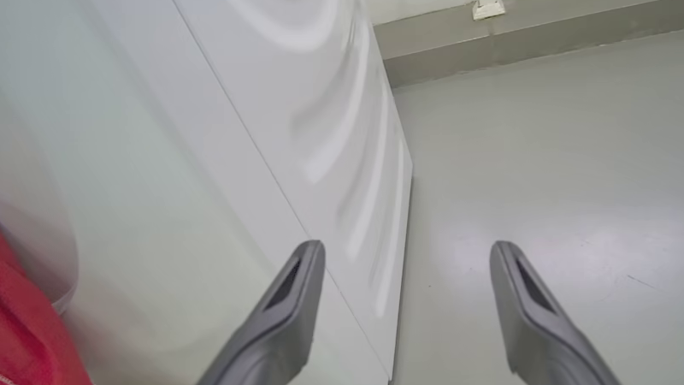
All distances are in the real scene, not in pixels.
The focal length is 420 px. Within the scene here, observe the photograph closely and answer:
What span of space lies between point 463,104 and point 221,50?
70.3cm

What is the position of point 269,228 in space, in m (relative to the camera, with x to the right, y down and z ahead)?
(-0.045, 0.023, 0.267)

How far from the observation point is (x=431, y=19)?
1107mm

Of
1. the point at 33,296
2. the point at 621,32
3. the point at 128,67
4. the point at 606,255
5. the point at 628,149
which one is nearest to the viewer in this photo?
the point at 128,67

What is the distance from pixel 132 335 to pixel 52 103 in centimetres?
21.1

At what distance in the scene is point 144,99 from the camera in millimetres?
198

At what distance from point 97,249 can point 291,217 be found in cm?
11.8

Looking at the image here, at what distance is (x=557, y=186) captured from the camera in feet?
1.96

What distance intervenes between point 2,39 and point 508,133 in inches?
27.74

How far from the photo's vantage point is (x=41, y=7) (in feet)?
0.58

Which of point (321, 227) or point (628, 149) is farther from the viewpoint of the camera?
point (628, 149)

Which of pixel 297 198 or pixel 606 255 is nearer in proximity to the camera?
pixel 297 198

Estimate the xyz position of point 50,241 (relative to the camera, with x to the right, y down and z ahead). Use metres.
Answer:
(-0.201, 0.035, 0.311)

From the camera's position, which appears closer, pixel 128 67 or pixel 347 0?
pixel 128 67

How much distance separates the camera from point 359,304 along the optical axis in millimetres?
389

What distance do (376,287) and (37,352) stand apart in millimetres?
285

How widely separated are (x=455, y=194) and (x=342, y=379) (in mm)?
393

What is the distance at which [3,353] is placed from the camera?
0.994 ft

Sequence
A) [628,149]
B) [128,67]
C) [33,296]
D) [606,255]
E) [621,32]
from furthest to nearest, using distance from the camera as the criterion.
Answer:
1. [621,32]
2. [628,149]
3. [606,255]
4. [33,296]
5. [128,67]

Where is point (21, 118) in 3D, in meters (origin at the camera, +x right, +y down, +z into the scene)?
(-0.153, -0.035, 0.220)

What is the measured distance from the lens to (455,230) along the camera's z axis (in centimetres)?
60.2

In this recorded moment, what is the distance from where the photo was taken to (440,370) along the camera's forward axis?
0.45m

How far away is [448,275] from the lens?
546mm
